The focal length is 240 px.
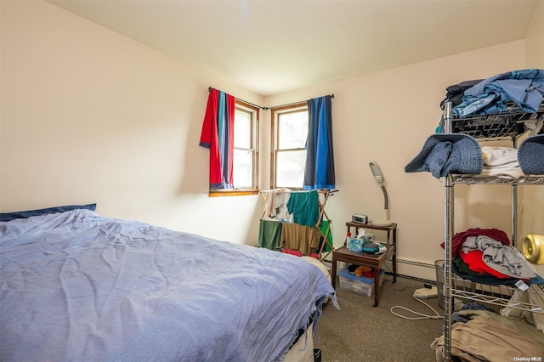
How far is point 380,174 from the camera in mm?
2789

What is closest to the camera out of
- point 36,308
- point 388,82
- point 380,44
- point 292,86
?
point 36,308

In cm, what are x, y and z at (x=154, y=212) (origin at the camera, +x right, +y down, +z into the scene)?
(-130, 34, 267)

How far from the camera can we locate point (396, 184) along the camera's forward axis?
3.00 meters

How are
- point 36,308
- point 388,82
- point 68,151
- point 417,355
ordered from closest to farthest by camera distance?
point 36,308
point 417,355
point 68,151
point 388,82

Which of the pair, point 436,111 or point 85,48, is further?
point 436,111

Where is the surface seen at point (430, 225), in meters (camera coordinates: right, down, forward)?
(1.82, 0.51, 2.79)

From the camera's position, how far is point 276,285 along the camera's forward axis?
105 cm

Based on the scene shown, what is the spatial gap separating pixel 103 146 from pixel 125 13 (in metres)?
1.18

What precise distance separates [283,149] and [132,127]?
2.23 metres

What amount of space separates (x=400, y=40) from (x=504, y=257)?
213cm

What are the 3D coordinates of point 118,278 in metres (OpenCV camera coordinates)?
(-0.62, 0.39, 0.98)

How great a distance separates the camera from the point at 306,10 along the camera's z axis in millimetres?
2023

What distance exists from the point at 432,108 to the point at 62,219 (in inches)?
144

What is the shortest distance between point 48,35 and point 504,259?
3.55m

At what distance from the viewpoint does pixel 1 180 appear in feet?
5.72

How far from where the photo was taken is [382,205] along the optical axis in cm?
309

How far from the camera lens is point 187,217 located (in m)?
2.99

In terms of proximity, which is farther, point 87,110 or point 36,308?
point 87,110

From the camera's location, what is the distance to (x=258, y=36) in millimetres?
2404

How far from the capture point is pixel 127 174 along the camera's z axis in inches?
96.6

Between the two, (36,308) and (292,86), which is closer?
(36,308)

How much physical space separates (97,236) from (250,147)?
271 centimetres
